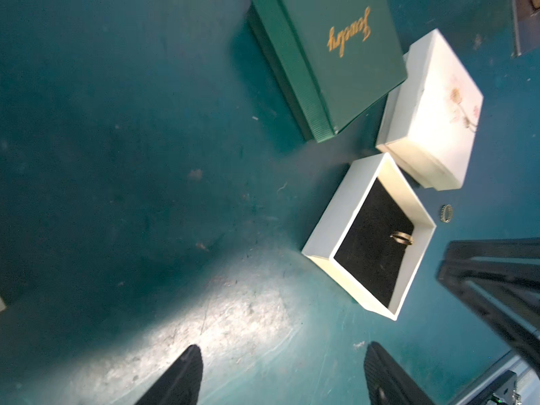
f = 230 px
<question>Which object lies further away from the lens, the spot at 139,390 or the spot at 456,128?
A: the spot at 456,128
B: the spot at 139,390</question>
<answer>A</answer>
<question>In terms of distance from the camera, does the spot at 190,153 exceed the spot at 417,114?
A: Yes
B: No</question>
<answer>B</answer>
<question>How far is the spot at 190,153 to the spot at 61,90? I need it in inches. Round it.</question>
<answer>2in.</answer>
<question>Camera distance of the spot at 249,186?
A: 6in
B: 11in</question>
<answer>A</answer>
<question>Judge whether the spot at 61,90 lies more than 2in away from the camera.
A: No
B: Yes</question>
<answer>B</answer>
